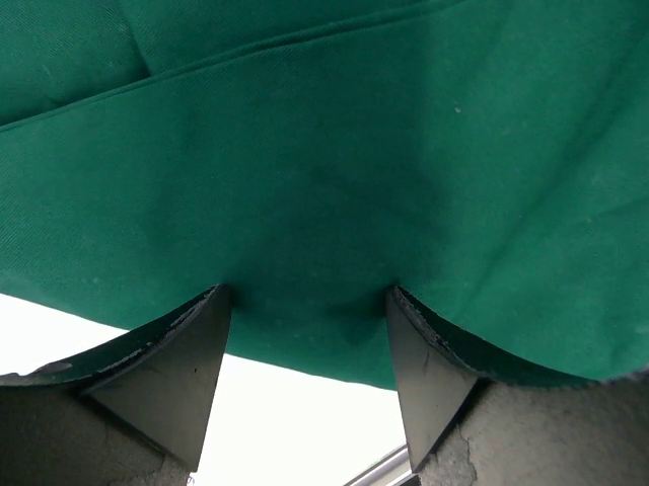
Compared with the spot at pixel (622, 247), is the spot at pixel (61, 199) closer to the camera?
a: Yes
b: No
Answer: a
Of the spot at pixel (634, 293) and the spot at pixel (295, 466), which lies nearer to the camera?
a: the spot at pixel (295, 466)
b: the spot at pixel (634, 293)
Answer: b
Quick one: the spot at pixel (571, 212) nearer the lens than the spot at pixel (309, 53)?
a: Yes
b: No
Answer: b
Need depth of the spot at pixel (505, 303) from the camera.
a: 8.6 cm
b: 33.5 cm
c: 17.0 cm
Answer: c
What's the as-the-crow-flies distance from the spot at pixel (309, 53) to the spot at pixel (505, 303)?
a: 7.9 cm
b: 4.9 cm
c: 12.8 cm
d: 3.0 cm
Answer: c
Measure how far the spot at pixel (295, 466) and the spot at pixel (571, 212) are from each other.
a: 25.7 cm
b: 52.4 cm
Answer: a
